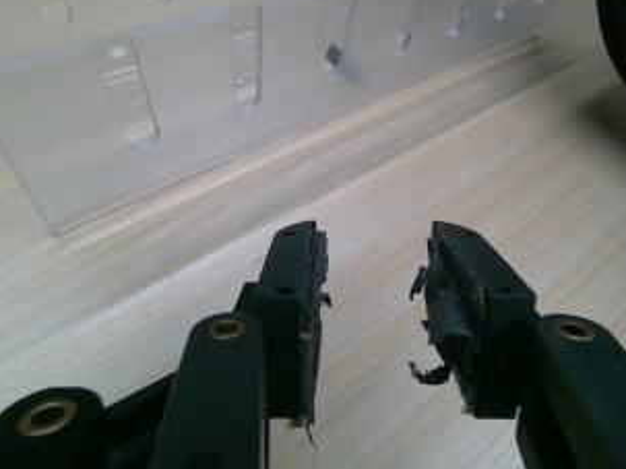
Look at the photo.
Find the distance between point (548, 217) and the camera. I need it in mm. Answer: About 199 mm
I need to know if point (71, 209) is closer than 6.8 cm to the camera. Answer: No
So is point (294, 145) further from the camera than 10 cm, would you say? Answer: Yes
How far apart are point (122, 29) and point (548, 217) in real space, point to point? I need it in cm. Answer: About 19.7 cm
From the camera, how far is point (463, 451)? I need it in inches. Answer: About 5.5 in
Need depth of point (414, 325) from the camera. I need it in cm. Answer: About 16.0 cm
